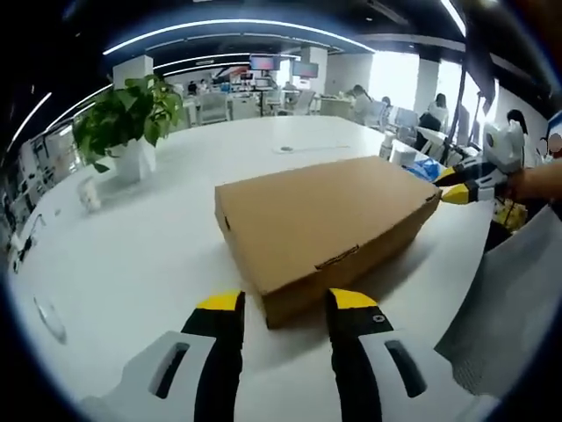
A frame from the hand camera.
Q: In the actual world, the spot at pixel column 401, row 110 is how far from the spot at pixel column 327, row 167, in inches? Reply in plain English.
A: A straight line from the spot at pixel column 401, row 110 to the spot at pixel column 327, row 167 would be 190.2 inches long.
Q: In the actual world, the spot at pixel column 376, row 124 is how far from the spot at pixel column 254, row 247, in inches? Reply in plain English.
A: A straight line from the spot at pixel column 376, row 124 to the spot at pixel column 254, row 247 would be 140.4 inches long.
Q: In the actual world, the spot at pixel column 216, row 113 is how far from the spot at pixel column 162, row 228, in inches? Reply in plain English.
A: A straight line from the spot at pixel column 216, row 113 to the spot at pixel column 162, row 228 would be 116.4 inches long.
Q: Checking: how far is the spot at pixel column 162, row 228 from my camera right now, in inches? Reply in plain English.
A: The spot at pixel column 162, row 228 lies at roughly 10.9 inches from the camera.
Q: The spot at pixel column 401, row 110 or the spot at pixel column 254, row 247, which one's closer? Reply in plain English.
A: Between the spot at pixel column 254, row 247 and the spot at pixel column 401, row 110, the lens is nearest to the spot at pixel column 254, row 247.
Q: Where along the depth axis is the spot at pixel column 376, row 124, counting from the camera, in inches? Reply in plain English.
A: From the viewpoint of this photo, the spot at pixel column 376, row 124 is 113.0 inches away.
Q: How far away does the spot at pixel column 265, row 224 sit from the point where this was shot, in inches? Reply in plain English.
A: The distance between the camera and the spot at pixel column 265, row 224 comes out to 6.1 inches.
Q: From this vantage point, how far off is the spot at pixel column 327, row 167, in inches? Reply in plain English.
A: The spot at pixel column 327, row 167 sits 9.6 inches from the camera.
